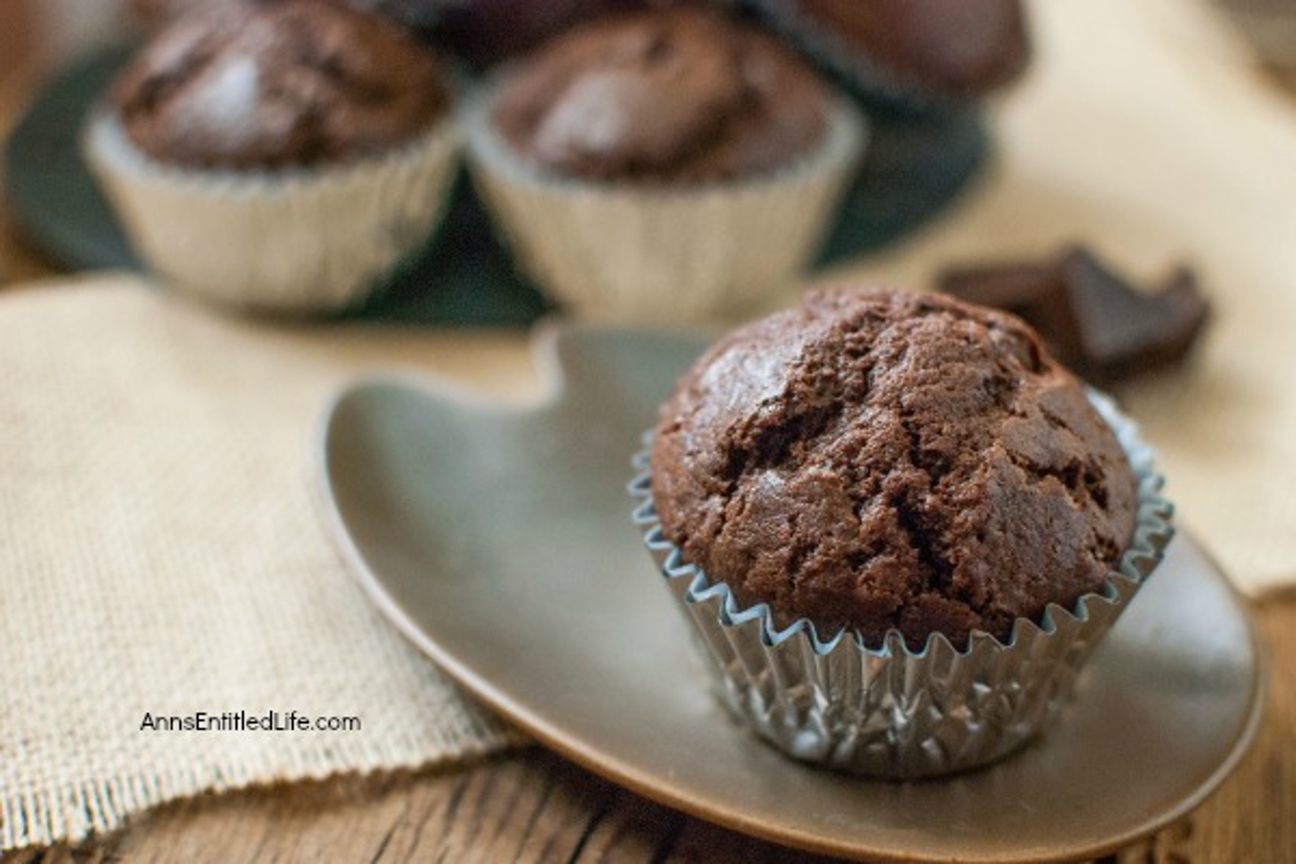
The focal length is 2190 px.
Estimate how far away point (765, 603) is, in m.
0.274
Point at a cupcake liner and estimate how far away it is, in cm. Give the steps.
Location: (899, 679)
Edges: (713, 683), (1119, 614)
Apparent span = sqrt((1119 - 713)^2 + (683 - 614)^2) = 412 px
Physical span ≈ 5.2 cm
Depth = focal length * physical span / apparent span = 2190 * 5.2 / 412 = 27.6 cm
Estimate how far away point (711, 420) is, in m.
0.284
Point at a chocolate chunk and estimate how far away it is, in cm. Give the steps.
Location: (1091, 312)
Edges: (940, 277), (1197, 335)
Apparent span = sqrt((1197 - 940)^2 + (335 - 277)^2) = 263 px
Physical span ≈ 4.6 cm
Depth = focal length * physical span / apparent span = 2190 * 4.6 / 263 = 38.3 cm
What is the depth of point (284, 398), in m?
0.383
